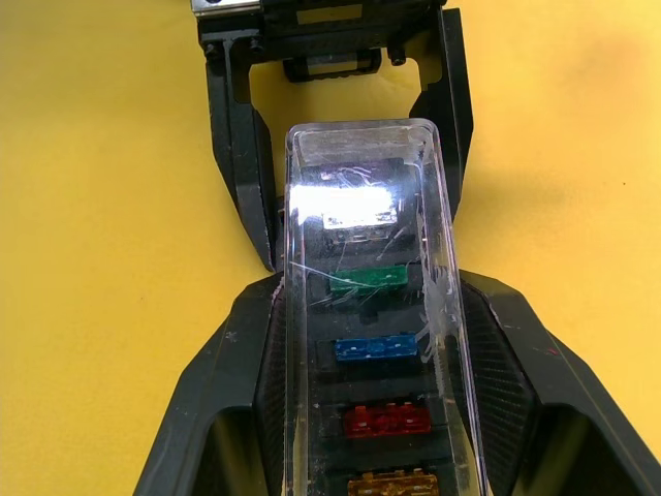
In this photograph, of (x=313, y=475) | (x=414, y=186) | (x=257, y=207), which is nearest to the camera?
(x=313, y=475)

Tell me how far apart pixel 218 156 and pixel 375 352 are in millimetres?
76

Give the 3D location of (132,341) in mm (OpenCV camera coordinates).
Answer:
(-59, 29, 121)

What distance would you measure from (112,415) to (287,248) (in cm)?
7.3

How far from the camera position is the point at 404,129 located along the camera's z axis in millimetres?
101

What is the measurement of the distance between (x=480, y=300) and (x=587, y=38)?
16.0cm

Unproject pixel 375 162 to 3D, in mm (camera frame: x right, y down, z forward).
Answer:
(11, -20, 100)

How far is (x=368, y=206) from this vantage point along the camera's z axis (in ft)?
0.32

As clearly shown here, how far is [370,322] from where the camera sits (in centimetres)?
8.8

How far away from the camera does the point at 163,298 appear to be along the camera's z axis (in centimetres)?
12.6

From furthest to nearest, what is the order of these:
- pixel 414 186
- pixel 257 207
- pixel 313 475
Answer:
pixel 257 207 → pixel 414 186 → pixel 313 475

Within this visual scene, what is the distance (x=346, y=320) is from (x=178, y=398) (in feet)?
0.13

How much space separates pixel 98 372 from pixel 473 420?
0.10 m

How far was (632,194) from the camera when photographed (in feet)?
0.49

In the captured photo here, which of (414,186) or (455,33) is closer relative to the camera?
(414,186)

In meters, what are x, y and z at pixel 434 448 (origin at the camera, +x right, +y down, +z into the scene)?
(0.020, 0.040, 0.079)

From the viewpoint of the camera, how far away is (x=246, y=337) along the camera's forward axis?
2.81 inches

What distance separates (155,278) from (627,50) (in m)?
0.21

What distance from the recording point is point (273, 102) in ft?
0.51

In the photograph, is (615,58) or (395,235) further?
(615,58)

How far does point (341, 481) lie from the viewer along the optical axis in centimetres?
7.8

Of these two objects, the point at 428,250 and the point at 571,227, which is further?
the point at 571,227

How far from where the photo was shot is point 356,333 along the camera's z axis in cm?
8.7
